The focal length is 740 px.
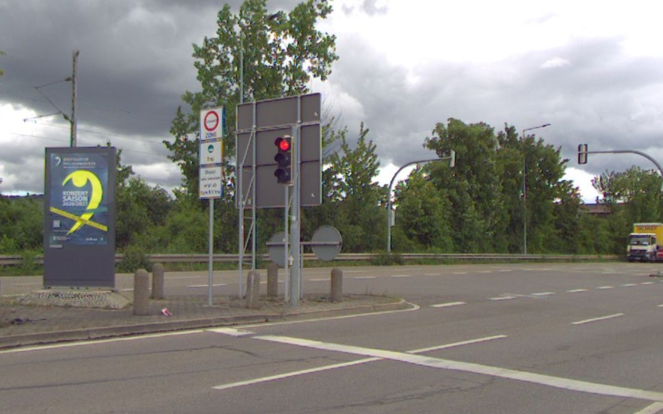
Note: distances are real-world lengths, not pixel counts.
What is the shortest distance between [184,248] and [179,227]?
6.83 feet

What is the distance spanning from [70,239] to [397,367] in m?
7.81

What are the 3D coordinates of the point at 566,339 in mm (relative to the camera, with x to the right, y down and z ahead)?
(3357, 1861, 11318)

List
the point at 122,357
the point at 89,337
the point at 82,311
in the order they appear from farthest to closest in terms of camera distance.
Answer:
the point at 82,311
the point at 89,337
the point at 122,357

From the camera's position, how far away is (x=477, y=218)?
56.6 m

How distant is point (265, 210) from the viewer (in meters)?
38.5

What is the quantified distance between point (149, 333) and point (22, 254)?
51.3ft

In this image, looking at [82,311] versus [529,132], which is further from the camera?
[529,132]

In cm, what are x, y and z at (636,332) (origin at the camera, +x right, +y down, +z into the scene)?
(489, 198, 1288)

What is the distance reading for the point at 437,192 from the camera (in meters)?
52.5

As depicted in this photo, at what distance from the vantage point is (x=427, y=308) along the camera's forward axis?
15.1 meters

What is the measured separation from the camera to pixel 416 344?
1015 centimetres

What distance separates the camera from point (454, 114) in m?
56.8

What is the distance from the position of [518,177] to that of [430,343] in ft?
192

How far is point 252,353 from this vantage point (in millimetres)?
8815

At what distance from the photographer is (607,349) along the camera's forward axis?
10455mm

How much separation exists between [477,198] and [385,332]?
1912 inches

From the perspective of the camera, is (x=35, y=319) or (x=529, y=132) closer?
(x=35, y=319)

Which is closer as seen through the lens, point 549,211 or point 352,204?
point 352,204

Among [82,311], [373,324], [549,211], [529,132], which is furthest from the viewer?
[549,211]

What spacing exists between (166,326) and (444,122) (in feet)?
153

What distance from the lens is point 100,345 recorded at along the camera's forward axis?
8992 millimetres

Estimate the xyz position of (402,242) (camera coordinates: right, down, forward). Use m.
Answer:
(4.62, 2.34, 50.90)
